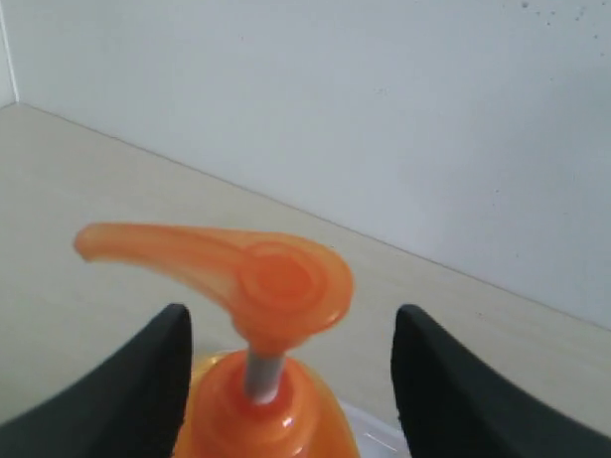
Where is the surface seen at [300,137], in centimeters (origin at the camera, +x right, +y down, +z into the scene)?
(-0.6, -10.2, 53.9)

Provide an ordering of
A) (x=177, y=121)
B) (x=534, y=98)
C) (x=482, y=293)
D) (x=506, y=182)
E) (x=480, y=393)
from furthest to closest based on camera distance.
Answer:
(x=177, y=121)
(x=482, y=293)
(x=506, y=182)
(x=534, y=98)
(x=480, y=393)

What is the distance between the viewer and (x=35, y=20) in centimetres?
59.7

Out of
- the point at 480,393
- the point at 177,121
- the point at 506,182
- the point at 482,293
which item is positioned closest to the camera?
the point at 480,393

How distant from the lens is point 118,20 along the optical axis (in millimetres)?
547

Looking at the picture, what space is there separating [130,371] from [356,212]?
1.608ft

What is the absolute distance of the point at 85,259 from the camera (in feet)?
1.59

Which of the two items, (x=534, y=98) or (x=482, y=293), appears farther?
(x=482, y=293)

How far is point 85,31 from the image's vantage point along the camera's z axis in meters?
0.57

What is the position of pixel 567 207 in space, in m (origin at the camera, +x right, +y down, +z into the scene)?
(0.246, -0.021, 0.467)

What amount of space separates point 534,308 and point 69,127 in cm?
61.8

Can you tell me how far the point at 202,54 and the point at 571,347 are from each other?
0.48 metres

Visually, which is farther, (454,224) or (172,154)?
(172,154)

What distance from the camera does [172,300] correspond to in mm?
462

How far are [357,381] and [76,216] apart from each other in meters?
0.34

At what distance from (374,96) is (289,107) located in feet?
0.32

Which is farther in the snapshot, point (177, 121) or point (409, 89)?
point (177, 121)

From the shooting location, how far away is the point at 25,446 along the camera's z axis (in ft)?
0.22

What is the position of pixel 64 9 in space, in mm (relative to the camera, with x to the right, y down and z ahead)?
(-284, -259, 568)

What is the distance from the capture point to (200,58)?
1.744 feet

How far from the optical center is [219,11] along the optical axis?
0.49 m

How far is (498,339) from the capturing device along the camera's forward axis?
0.49 metres

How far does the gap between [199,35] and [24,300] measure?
31.2 centimetres
